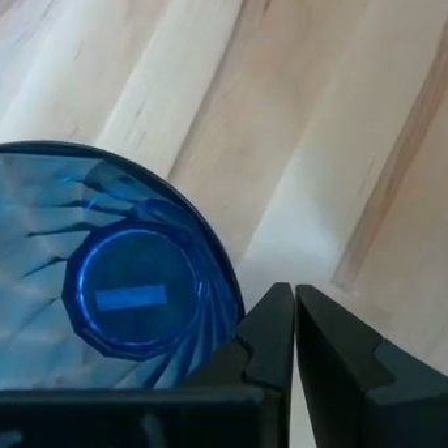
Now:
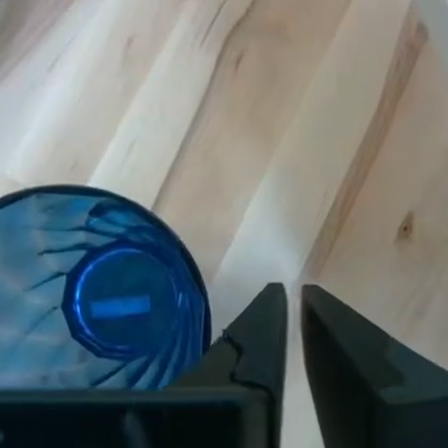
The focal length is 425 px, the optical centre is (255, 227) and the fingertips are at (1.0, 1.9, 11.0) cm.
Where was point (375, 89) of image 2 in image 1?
[430, 40]
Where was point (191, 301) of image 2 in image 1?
[214, 291]
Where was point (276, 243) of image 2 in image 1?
[311, 224]
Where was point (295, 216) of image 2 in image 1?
[333, 193]
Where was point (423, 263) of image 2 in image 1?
out of view
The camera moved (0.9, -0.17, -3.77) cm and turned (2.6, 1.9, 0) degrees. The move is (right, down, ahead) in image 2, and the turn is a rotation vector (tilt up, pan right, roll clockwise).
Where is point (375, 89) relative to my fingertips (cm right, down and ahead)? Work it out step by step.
In image 1: (430, 40)
Lens distortion: small
Corrected for the turn = (430, 40) rotated by (-2.6, -1.9, 0) degrees = (411, 65)
Disparity in x = 411 - 375 = 36 px
Pixels from centre = 411 - 255 = 156 px
Depth = (focal length · move right - pixels from centre · move ahead) / disparity = (425 · 0.9 - 156 · (-3.77)) / 36 = (382.5 - (-588.12)) / 36 = 970.62 / 36 = 27.0 cm
Right of the camera = (x - centre x) · depth / focal length = (375 - 255) · 27.0 / 425 = 7.6 cm
Down from the camera = (y - centre y) · depth / focal length = (89 - 227) · 27.0 / 425 = -8.8 cm
Offset = (right, down, depth) - fingertips = (7.6, -8.8, 27.0) - (1.0, 1.9, 11.0) = (6.6, -10.7, 16.0) cm
Would closing now pinch that exact spot? no
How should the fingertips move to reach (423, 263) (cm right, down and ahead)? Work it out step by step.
In image 1: out of view, so can't triangulate
Estimated depth ≈ 25.4 cm
Right of the camera = (x - centre x) · depth / focal length = (423 - 255) · 25.4 / 425 = 10.0 cm
Down from the camera = (y - centre y) · depth / focal length = (263 - 227) · 25.4 / 425 = 2.2 cm
Offset = (right, down, depth) - fingertips = (10.0, 2.2, 25.4) - (1.0, 1.9, 11.0) = (9.0, 0.3, 14.4) cm
Would closing now pinch that exact spot? no
